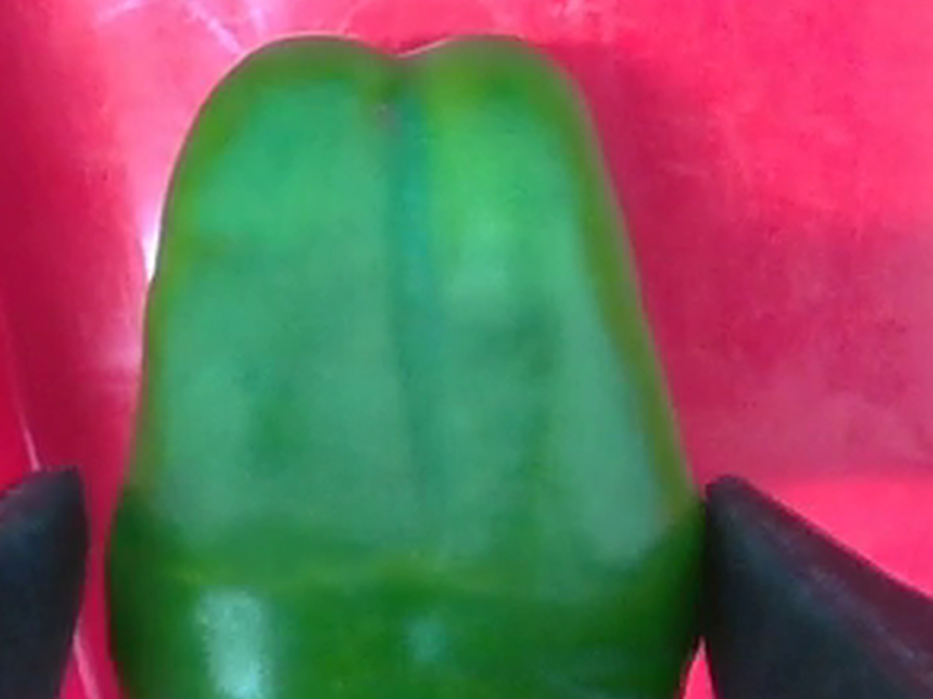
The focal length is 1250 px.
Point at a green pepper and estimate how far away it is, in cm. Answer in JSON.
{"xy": [403, 517], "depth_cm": 12.1}
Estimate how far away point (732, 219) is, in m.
0.17
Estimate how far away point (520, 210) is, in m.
0.13
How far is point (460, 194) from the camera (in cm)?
12.6
